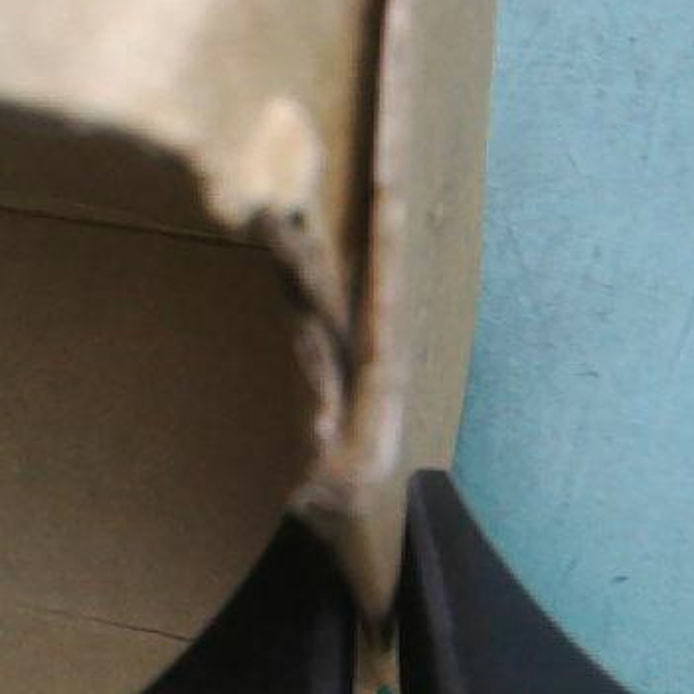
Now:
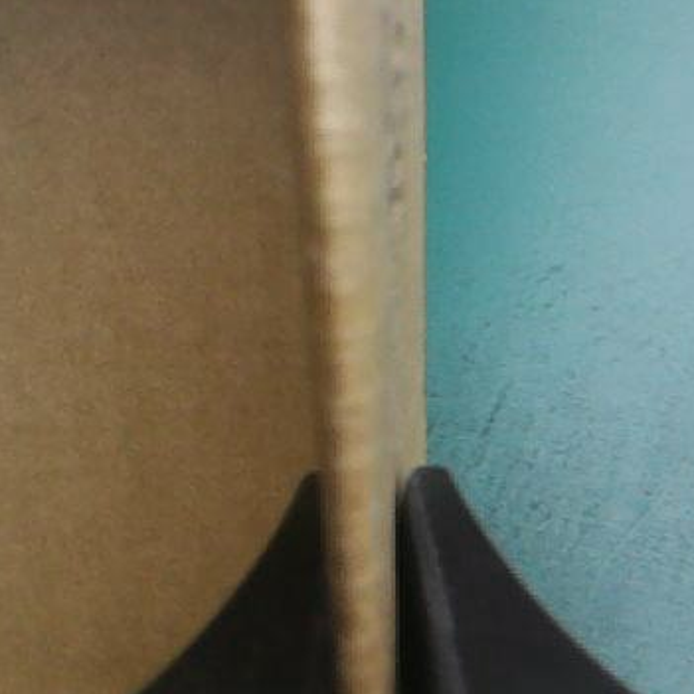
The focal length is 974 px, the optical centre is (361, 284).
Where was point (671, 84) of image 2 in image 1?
out of view
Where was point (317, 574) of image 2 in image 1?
on the gripper
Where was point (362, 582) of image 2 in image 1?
moved
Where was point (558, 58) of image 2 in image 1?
out of view
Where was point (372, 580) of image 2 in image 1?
moved
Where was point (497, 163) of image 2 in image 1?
out of view
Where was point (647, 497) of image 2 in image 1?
out of view
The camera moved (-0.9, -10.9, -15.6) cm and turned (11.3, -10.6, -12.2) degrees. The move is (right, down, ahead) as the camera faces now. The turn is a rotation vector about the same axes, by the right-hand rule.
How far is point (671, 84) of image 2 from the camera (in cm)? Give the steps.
Match in image 1: out of view, so can't triangulate
Depth by eye ~ 54.9 cm
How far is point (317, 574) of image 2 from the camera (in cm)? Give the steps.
Match in image 1: it moves with the camera, so can't triangulate
Depth by eye ~ 9.2 cm
